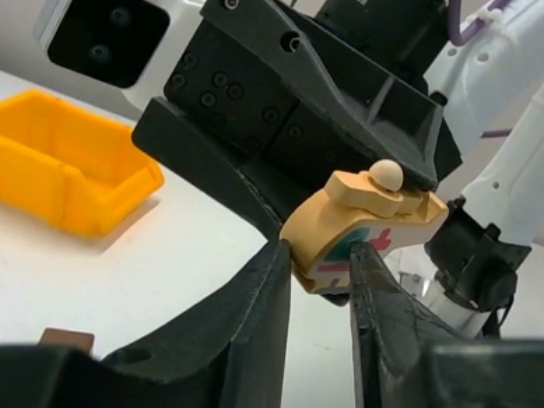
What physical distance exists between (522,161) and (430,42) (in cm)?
18.9

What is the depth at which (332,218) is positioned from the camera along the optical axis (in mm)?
142

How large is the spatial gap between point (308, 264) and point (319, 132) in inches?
3.21

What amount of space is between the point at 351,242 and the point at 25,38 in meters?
0.81

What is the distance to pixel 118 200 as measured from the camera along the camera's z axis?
55.9 cm

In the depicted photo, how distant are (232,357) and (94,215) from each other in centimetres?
49.3

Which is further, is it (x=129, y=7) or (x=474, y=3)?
(x=474, y=3)

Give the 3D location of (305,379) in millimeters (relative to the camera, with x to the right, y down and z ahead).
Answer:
(30, 152, 477)

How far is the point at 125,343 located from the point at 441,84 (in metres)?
0.32

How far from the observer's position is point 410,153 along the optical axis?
17.5 cm

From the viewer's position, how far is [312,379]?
47.9 centimetres

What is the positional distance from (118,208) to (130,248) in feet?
0.13

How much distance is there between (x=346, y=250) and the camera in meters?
0.15

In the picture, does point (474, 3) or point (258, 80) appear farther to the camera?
point (474, 3)

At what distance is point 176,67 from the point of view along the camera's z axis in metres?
0.22

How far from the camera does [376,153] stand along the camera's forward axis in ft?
0.53

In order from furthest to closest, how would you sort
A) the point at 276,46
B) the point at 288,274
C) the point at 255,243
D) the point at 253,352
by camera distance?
1. the point at 255,243
2. the point at 276,46
3. the point at 288,274
4. the point at 253,352

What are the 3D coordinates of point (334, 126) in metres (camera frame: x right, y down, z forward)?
(0.020, -0.025, 0.173)

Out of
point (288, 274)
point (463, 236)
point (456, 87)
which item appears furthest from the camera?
point (463, 236)

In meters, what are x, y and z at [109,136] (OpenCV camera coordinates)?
(-0.175, -0.074, 0.619)

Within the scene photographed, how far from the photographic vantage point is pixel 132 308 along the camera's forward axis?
1.637 ft

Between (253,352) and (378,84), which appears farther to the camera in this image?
(378,84)

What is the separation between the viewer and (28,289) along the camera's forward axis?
0.49 m
